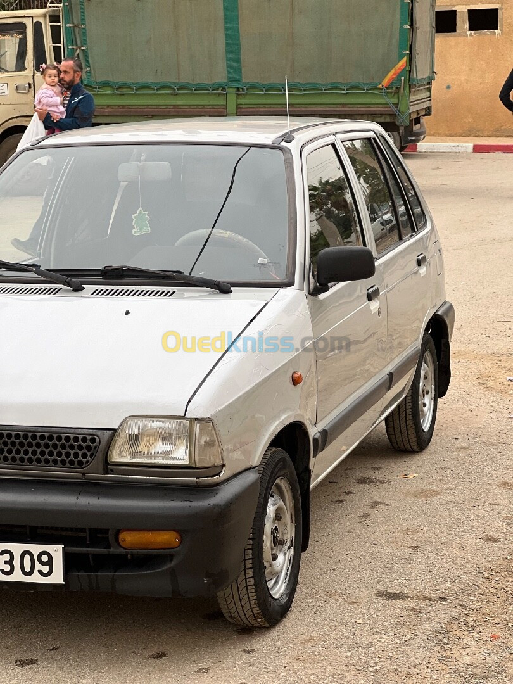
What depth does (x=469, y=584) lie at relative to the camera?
149 inches

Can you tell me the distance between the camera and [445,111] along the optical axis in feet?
71.1

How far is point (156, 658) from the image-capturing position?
3242 mm

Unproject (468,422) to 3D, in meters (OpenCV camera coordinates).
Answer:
(1.25, 0.47, 5.93)

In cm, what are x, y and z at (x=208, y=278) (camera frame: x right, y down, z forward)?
(-18, -24, 372)

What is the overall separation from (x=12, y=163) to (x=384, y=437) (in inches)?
105

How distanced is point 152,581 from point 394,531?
5.42 ft

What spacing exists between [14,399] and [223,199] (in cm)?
136

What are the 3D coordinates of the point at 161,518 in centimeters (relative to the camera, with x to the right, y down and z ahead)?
(-27, 51, 289)

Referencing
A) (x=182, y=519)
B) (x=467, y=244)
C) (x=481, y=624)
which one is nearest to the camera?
(x=182, y=519)

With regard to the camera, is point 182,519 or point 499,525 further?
point 499,525

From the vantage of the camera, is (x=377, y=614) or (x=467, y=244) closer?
(x=377, y=614)

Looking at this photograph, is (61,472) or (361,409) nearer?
(61,472)

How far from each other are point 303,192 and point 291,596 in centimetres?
154

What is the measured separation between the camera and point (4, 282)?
12.5 feet

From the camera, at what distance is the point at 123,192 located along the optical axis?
13.5 feet

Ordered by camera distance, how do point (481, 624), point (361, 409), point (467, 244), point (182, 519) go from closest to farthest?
point (182, 519) < point (481, 624) < point (361, 409) < point (467, 244)

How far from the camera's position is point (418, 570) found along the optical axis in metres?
3.94

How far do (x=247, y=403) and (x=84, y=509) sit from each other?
0.59 m

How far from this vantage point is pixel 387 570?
3939mm

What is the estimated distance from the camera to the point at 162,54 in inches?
572

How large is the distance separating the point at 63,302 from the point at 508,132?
19.2 metres

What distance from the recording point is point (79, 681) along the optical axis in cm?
310
